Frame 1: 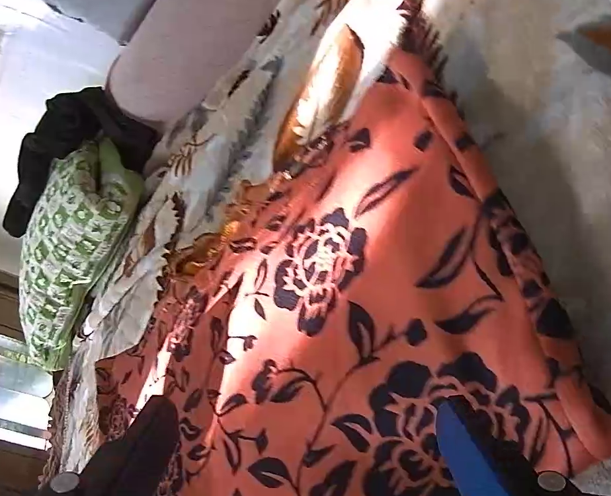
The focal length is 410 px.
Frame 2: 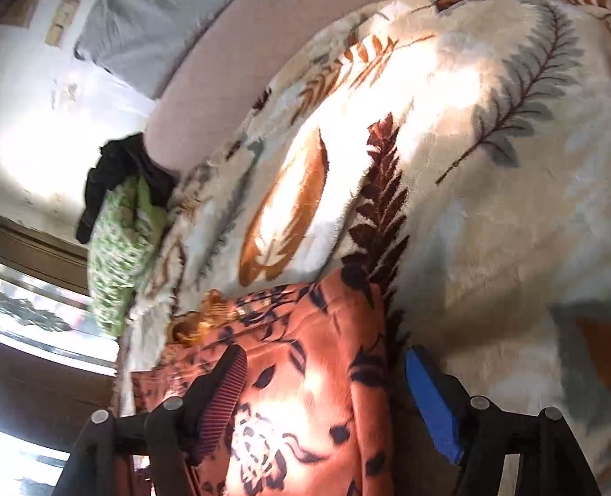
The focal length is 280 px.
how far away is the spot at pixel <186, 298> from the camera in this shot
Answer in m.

0.398

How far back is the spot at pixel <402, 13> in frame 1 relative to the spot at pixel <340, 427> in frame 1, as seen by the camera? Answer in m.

0.128

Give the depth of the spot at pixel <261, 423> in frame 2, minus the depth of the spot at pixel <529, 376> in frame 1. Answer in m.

0.037

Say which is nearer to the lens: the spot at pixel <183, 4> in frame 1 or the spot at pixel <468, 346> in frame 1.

spot at pixel <468, 346> in frame 1

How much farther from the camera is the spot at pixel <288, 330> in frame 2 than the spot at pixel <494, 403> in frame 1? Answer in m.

0.041

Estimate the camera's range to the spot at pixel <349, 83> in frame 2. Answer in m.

0.260

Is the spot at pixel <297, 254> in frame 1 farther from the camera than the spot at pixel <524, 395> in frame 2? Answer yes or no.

Yes.

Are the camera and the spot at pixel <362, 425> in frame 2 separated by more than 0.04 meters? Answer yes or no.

Yes.

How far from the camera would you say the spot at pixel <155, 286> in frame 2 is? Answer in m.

0.545

